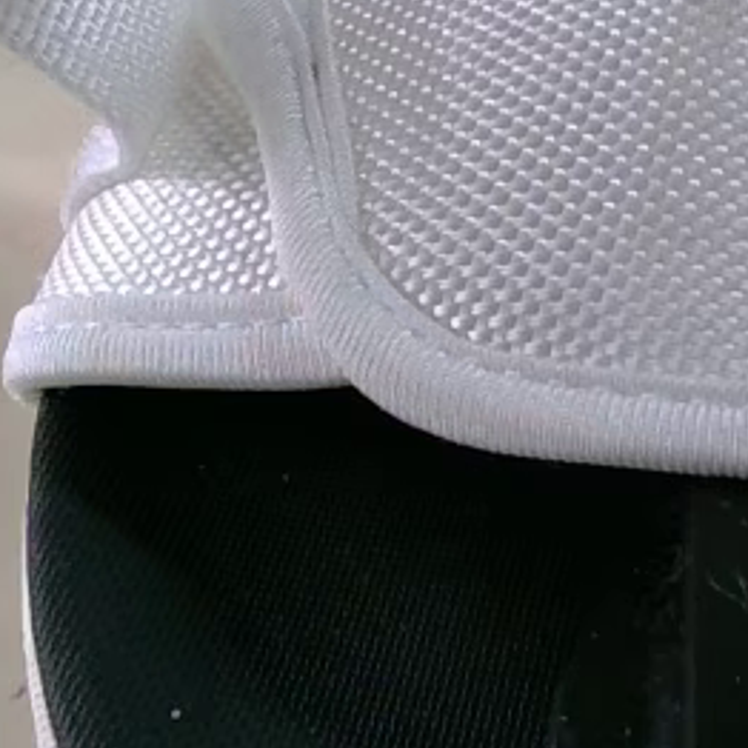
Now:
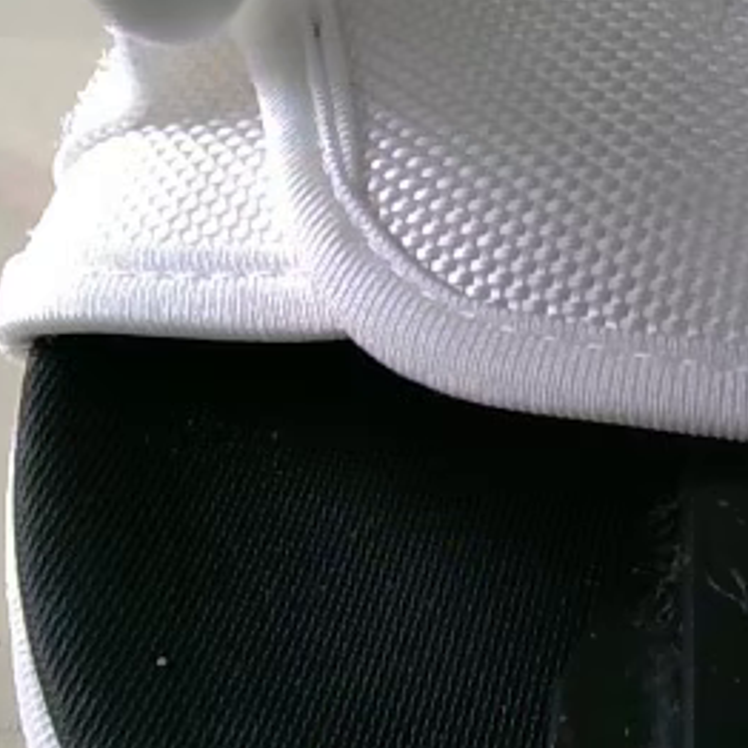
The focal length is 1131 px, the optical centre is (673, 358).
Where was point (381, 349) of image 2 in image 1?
[385, 397]
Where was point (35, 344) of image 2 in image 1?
[46, 394]
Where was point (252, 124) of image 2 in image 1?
[254, 167]
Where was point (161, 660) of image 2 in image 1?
[176, 712]
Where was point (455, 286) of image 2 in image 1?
[457, 331]
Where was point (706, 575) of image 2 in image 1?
on the gripper
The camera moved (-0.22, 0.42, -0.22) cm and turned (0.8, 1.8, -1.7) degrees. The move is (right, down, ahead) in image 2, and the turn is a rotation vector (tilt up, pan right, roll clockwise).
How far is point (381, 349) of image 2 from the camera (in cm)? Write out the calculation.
Same point in image 1: (385, 397)
Lens distortion: small
Corrected for the turn = (385, 397) rotated by (-0.8, -1.8, 1.7) degrees = (345, 404)
Shift in y = 404 − 349 = 55 px
Pixels from centre = 404 − 358 = 46 px
Depth = (focal length × move down − pixels from centre × move ahead) / shift = (1131 × 0.42 − 46 × (-0.22)) / 55 = (475.02 − (-10.12)) / 55 = 485.14 / 55 = 8.8 cm
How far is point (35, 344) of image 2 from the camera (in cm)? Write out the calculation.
Same point in image 1: (46, 394)
Lens distortion: small
Corrected for the turn = (46, 394) rotated by (-0.8, -1.8, 1.7) degrees = (-3, 391)
Shift in y = 391 − 344 = 47 px
Pixels from centre = 391 − 358 = 33 px
Depth = (focal length × move down − pixels from centre × move ahead) / shift = (1131 × 0.42 − 33 × (-0.22)) / 47 = (475.02 − (-7.26)) / 47 = 482.28 / 47 = 10.3 cm
